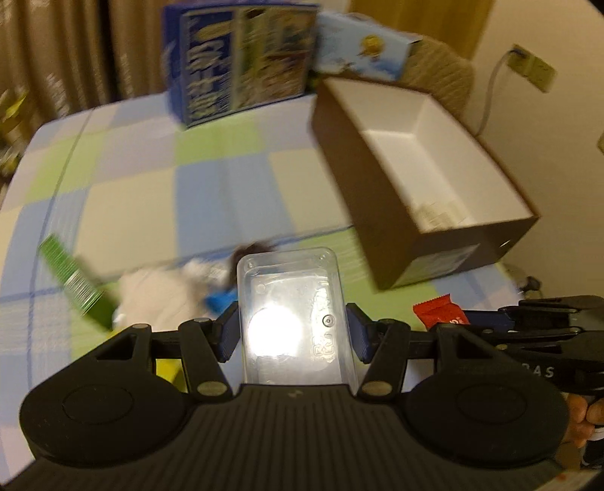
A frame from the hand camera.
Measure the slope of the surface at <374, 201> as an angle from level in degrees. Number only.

87

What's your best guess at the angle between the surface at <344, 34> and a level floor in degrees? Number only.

89

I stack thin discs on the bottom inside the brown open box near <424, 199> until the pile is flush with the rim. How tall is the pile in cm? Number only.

11.7

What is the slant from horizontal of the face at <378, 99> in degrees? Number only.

89

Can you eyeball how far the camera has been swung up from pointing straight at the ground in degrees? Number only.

36

